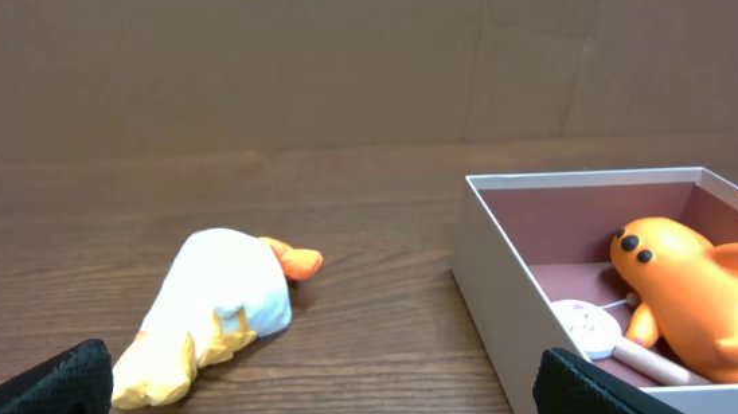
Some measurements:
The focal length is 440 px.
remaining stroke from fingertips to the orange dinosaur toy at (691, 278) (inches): 6.4
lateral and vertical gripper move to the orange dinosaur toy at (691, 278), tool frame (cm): right 23.8 and down 9.3
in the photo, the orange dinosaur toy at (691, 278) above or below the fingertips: above
